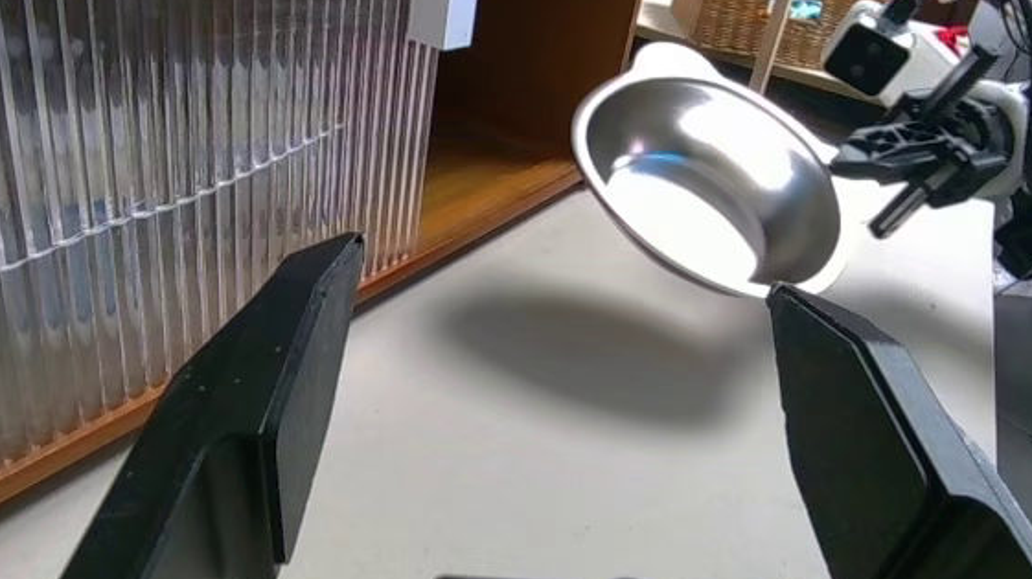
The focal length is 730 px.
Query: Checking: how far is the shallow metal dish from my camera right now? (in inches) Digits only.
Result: 14.8
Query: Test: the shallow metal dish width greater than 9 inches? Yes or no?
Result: No
